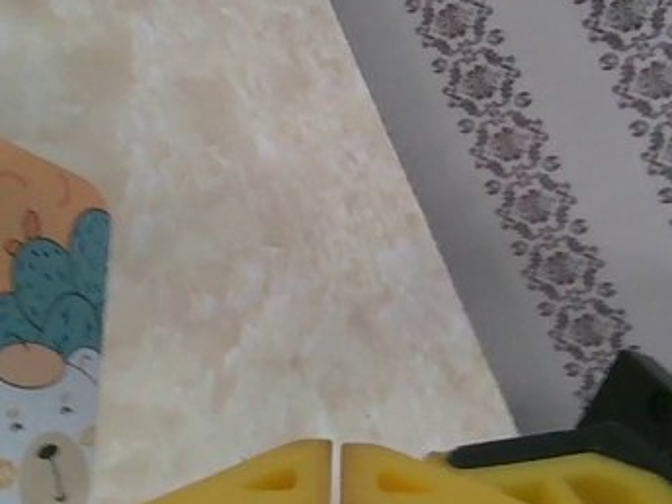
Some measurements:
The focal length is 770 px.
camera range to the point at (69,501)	21.0 cm
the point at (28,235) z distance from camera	22.6 cm
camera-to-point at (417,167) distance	71.0 cm
